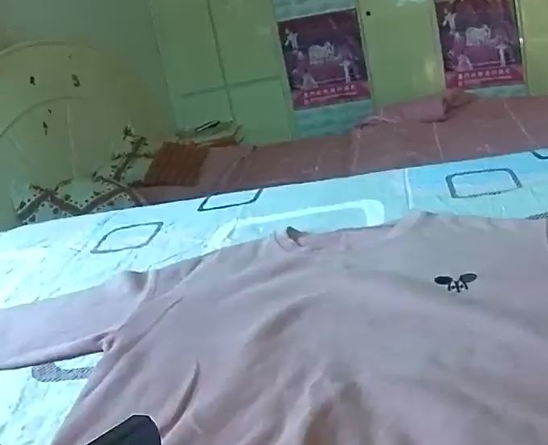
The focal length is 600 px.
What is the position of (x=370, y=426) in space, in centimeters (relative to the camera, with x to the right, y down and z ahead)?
(7.2, 15.4, 43.4)

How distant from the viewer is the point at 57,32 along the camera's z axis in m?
2.071

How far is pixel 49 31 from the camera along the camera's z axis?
2.016 metres

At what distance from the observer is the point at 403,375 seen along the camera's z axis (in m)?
0.486

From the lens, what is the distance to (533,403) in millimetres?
407

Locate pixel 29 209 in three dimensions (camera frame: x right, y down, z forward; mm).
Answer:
(-739, -51, 1706)

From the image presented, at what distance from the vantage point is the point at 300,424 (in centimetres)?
44.9

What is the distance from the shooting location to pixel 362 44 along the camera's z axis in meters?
2.797

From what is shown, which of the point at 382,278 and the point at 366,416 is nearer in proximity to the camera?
the point at 366,416

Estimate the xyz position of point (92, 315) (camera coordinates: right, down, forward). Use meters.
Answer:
(-0.234, 0.113, 0.738)

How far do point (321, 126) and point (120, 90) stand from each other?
1.043 metres

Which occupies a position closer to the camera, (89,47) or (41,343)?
(41,343)

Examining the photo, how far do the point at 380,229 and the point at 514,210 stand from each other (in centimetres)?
18.3

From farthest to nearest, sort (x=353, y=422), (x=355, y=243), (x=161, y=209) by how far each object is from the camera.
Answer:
(x=161, y=209)
(x=355, y=243)
(x=353, y=422)

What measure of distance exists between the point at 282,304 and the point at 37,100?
1.525 meters

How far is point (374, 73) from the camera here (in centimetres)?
283.7

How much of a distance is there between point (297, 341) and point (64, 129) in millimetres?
1663

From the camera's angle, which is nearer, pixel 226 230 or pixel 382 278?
pixel 382 278

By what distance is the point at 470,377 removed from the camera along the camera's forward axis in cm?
46.0

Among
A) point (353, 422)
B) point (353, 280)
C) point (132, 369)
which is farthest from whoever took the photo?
point (353, 280)

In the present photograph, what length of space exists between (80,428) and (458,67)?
2651mm

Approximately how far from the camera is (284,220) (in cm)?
89.7

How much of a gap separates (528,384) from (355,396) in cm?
14.1
